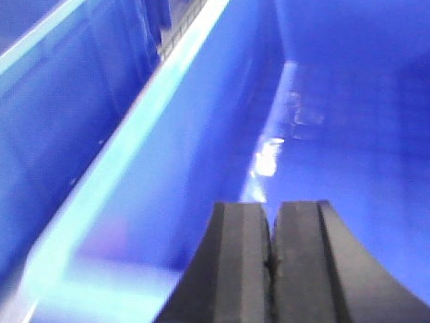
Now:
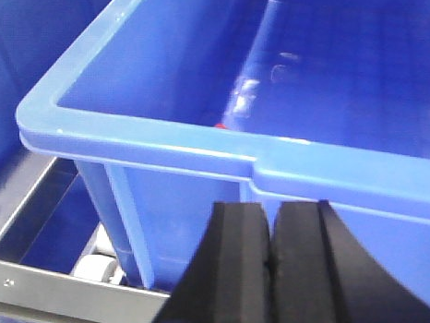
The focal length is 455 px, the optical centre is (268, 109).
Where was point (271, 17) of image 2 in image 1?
[288, 82]
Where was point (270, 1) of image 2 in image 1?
[287, 65]
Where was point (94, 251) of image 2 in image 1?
out of view
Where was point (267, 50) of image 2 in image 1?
[283, 121]
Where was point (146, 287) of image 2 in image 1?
out of view
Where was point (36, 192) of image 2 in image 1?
hidden
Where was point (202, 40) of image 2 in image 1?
[218, 124]
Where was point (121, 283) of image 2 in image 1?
out of view
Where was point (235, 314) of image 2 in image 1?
on the gripper
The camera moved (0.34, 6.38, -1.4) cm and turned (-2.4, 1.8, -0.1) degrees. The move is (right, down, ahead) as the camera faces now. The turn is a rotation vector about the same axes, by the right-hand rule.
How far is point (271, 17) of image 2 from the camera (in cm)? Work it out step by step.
Same point in image 1: (288, 82)
Lens distortion: small
Without the rotation = (288, 82) rotated by (2.4, -1.8, 0.1) degrees = (274, 63)
Shift in y = 63 - 17 = 46 px
Pixels from centre = 63 - 109 = -46 px
Depth = (focal length * move down - pixels from centre * move ahead) / shift = (455 * 6.38 - (-46) * (-1.4)) / 46 = (2902.9 - 64.4) / 46 = 2838.5 / 46 = 61.7 cm
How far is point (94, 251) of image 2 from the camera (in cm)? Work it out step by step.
Same point in image 1: out of view, so can't triangulate
Depth by eye ~ 36.2 cm
